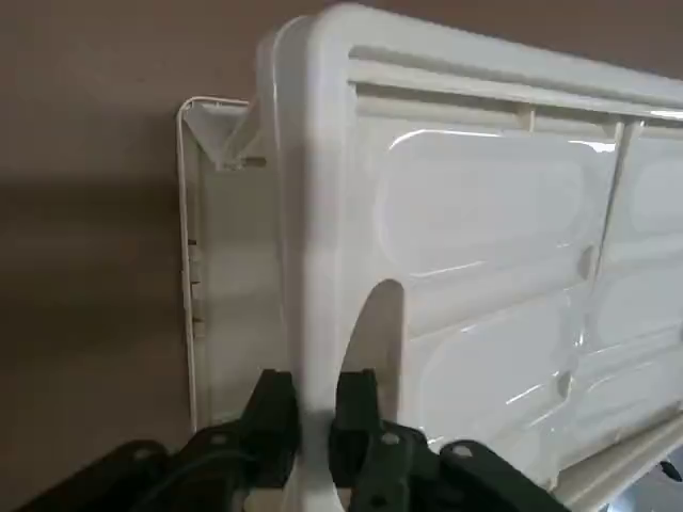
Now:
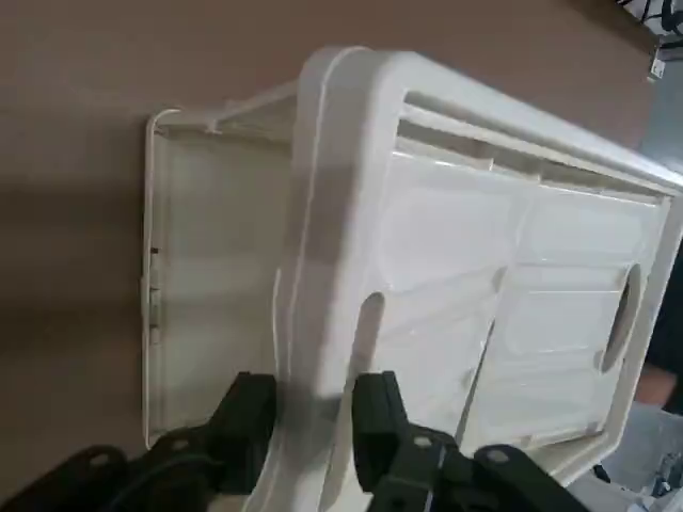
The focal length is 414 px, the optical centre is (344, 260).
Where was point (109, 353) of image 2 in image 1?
[154, 350]
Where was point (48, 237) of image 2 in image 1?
[88, 235]
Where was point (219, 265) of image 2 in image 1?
[259, 256]
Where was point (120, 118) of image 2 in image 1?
[150, 108]
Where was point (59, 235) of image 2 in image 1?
[98, 232]
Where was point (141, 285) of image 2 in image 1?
[182, 278]
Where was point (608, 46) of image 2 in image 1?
out of view
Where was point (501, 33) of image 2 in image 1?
out of view
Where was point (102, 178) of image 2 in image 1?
[137, 172]
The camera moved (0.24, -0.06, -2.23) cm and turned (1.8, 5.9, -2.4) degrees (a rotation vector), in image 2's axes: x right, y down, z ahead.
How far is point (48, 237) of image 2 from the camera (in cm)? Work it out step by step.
Same point in image 1: (88, 235)
Lens distortion: small
Corrected for the turn = (88, 235) rotated by (-1.8, -5.9, 2.4) degrees = (27, 234)
Parallax in x = 27 - 48 = -21 px
Pixels from centre = 27 - 344 = -317 px
Depth = (focal length * move right - pixels from centre * move ahead) / parallax = (414 * 0.24 - (-317) * (-2.23)) / (-21) = (99.36 - 706.91) / (-21) = -607.55 / (-21) = 28.9 cm
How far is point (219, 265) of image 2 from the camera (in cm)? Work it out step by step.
Same point in image 1: (259, 256)
Lens distortion: small
Corrected for the turn = (259, 256) rotated by (-1.8, -5.9, 2.4) degrees = (213, 265)
Parallax in x = 213 - 219 = -6 px, too small to triangulate
Estimated depth: about 35.6 cm
